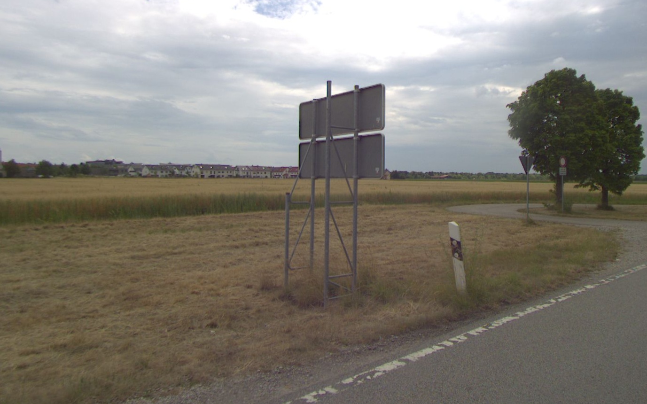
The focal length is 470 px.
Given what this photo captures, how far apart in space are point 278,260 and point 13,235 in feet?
27.6

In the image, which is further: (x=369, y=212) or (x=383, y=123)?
(x=369, y=212)

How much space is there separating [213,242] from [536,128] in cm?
2301

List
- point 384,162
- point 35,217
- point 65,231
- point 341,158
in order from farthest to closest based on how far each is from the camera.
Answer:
point 35,217 > point 65,231 > point 341,158 > point 384,162

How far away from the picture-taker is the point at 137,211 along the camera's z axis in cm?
1931

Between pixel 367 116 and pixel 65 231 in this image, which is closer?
pixel 367 116

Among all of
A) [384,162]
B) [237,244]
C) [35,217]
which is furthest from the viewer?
[35,217]

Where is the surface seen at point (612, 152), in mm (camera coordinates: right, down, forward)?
(18683, -3088, 29429)

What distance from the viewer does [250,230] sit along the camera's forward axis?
14223 millimetres

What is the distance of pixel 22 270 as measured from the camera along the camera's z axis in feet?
28.0

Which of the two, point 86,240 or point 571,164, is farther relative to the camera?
point 571,164

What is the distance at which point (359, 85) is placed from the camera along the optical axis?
655 centimetres

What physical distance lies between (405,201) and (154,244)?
23965 millimetres

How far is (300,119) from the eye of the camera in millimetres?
7814

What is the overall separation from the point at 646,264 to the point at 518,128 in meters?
20.9

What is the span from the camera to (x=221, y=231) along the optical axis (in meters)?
13.8

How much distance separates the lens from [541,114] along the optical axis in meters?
26.2

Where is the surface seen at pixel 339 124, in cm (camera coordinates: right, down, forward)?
(24, -113, 701)

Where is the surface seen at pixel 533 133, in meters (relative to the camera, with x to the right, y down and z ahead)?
(12.44, -3.91, 27.00)

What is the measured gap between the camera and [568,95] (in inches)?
1055

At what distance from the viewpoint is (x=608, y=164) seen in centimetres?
2991

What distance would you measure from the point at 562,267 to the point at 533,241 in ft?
15.1

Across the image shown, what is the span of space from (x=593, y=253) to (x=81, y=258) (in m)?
10.8
